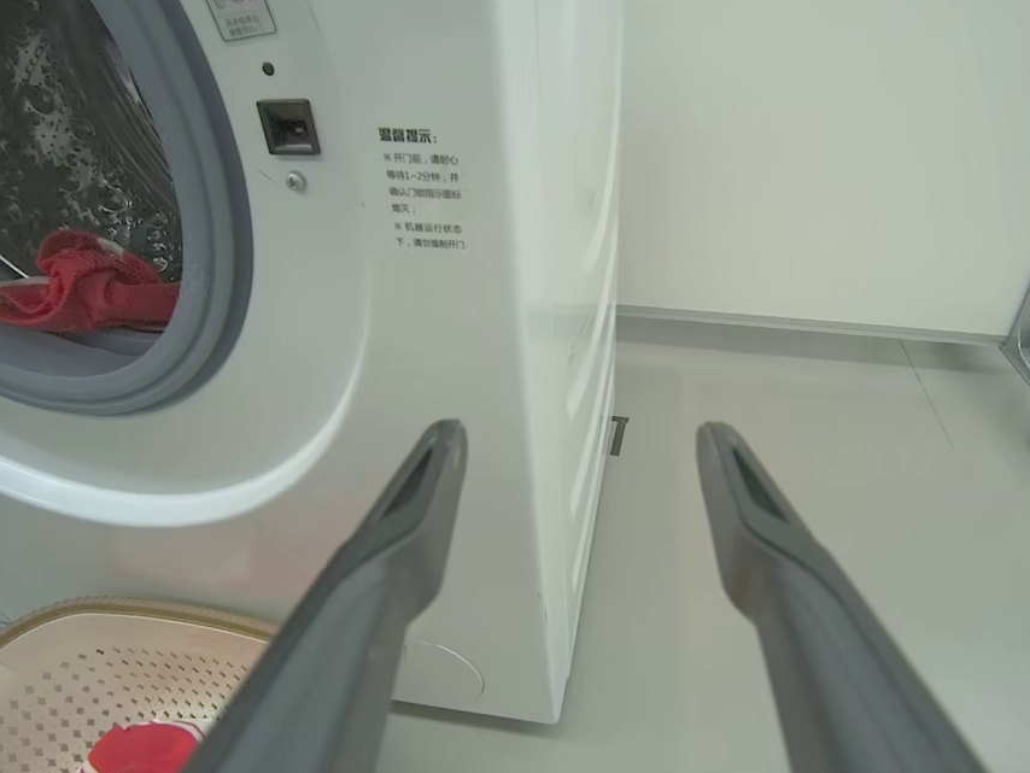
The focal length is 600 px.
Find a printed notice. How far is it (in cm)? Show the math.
Location: (421, 165)
Edges: (417, 128), (430, 251)
Span in the image = √((430 - 417)² + (251 - 128)²) = 124 px
Real span ≈ 4.4 cm
Distance from the camera = focal length · real span / span in the image = 600 · 4.4 / 124 = 21.3 cm
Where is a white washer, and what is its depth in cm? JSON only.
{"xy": [121, 461], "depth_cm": 36.9}
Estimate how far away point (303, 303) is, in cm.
27.5
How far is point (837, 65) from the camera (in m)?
0.662
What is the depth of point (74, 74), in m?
0.517
